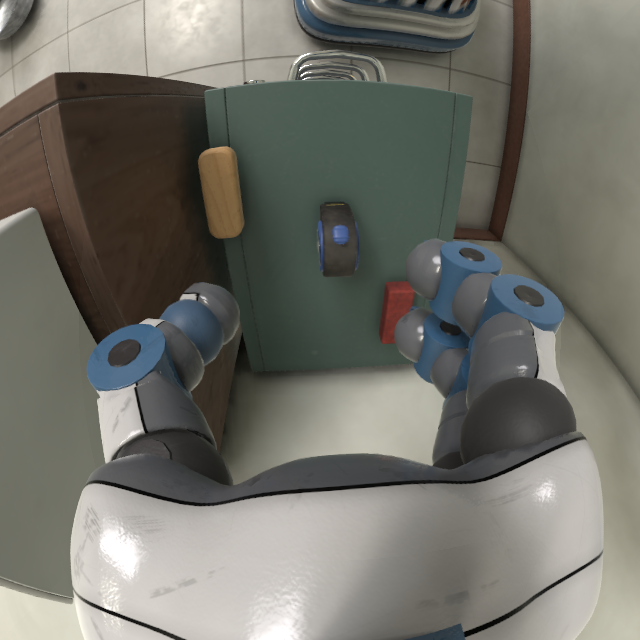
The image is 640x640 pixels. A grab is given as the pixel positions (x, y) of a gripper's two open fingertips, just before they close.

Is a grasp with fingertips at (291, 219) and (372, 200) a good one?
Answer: No

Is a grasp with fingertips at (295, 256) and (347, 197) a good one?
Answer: No

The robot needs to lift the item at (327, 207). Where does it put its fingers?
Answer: [[307, 241], [366, 240]]

